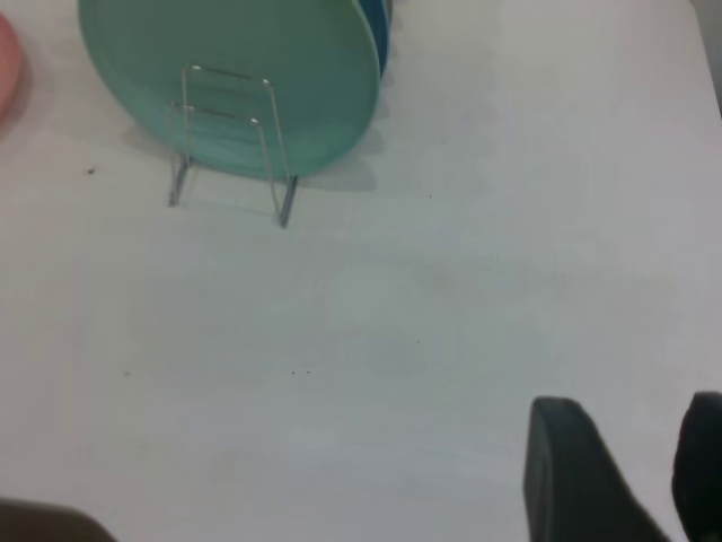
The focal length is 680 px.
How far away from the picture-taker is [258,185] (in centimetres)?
53.2

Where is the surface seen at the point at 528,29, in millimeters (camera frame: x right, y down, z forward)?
(163, -232, 651)

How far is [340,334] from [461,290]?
0.10 metres

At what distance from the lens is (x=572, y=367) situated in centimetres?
47.0

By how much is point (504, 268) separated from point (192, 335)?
23.0 cm

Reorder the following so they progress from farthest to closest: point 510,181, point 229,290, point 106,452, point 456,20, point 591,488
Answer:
point 456,20, point 510,181, point 229,290, point 106,452, point 591,488

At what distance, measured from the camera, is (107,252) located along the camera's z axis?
0.49 metres

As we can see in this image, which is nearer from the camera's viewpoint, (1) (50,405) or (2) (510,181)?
(1) (50,405)

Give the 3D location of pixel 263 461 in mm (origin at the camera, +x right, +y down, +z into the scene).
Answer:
(-56, 113, 421)

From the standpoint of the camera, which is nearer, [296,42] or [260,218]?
[296,42]

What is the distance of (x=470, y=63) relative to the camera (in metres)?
0.62

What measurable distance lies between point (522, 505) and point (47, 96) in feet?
1.56

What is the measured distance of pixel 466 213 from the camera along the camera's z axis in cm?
53.3

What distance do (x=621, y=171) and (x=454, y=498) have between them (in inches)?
12.20

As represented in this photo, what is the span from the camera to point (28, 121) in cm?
54.8

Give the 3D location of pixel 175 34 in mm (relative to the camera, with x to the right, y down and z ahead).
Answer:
(-116, -157, 448)

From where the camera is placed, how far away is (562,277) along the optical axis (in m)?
0.51

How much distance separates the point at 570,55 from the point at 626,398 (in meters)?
0.34

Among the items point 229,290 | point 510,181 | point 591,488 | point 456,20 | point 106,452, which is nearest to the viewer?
point 591,488

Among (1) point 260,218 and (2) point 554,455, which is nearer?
(2) point 554,455

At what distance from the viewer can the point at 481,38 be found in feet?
2.10

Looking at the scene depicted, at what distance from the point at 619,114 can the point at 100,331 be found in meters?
0.46

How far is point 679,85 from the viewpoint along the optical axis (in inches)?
24.66
